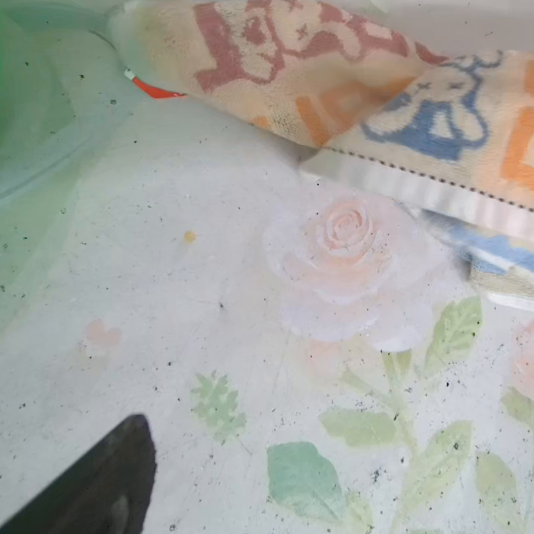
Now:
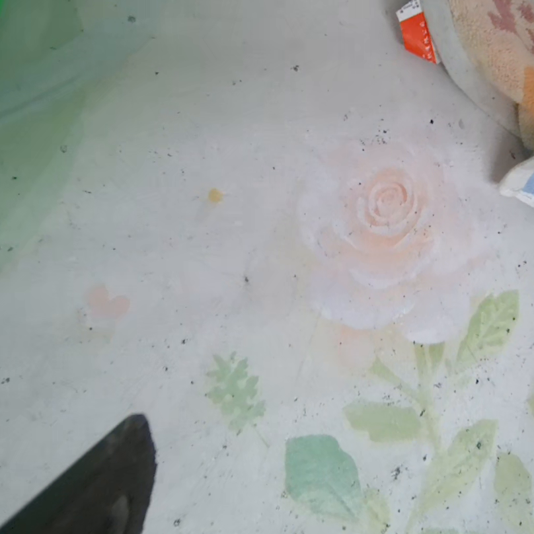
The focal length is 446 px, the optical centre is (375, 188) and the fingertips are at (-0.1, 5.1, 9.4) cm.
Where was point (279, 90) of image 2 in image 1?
[240, 143]
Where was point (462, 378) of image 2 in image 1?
[432, 382]
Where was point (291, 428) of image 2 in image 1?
[270, 437]
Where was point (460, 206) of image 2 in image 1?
[413, 224]
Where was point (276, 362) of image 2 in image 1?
[253, 376]
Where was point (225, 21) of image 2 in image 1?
[189, 93]
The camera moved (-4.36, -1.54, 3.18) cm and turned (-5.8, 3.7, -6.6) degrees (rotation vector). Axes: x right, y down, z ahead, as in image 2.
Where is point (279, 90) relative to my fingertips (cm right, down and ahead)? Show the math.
In image 1: (240, 143)
Lens distortion: small
Without the rotation = (240, 143) rotated by (5.8, -3.7, 6.6) degrees = (214, 78)
Shift in x = 214 − 279 = -65 px
Pixels from centre = 214 − 375 = -161 px
Depth = (focal length × move right − pixels from centre × move ahead) ÷ shift = (446 × (-4.36) − (-161) × 3.18) ÷ (-65) = (-1944.56 − (-511.98)) ÷ (-65) = -1432.58 ÷ (-65) = 22.0 cm
Right of the camera ≈ -4.7 cm
Down from the camera ≈ -4.5 cm
Offset = (right, down, depth) − fingertips = (-4.7, -4.5, 22.0) − (-0.1, 5.1, 9.4) = (-4.6, -9.6, 12.6) cm
Is that point where the fingertips would close? no
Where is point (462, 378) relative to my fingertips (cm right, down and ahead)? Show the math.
In image 1: (432, 382)
Lens distortion: small
Without the rotation = (432, 382) rotated by (5.8, -3.7, 6.6) degrees = (382, 333)
Shift in x = 382 − 462 = -80 px
Pixels from centre = 382 − 375 = 7 px
Depth = (focal length × move right − pixels from centre × move ahead) ÷ shift = (446 × (-4.36) − 7 × 3.18) ÷ (-80) = (-1944.56 − 22.26) ÷ (-80) = -1966.82 ÷ (-80) = 24.6 cm
Right of the camera ≈ 4.8 cm
Down from the camera ≈ 9.8 cm
Offset = (right, down, depth) − fingertips = (4.8, 9.8, 24.6) − (-0.1, 5.1, 9.4) = (4.9, 4.7, 15.2) cm
Is that point where the fingertips would close? no
